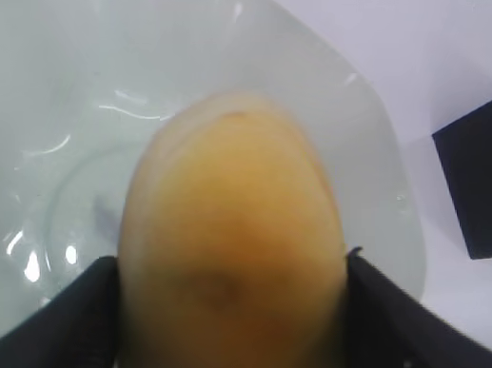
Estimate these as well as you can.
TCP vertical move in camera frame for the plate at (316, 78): up
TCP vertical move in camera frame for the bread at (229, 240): up
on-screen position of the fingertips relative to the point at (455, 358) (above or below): above
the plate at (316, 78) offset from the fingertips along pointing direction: 11 cm
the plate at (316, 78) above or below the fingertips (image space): above
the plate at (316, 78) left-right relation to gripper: right
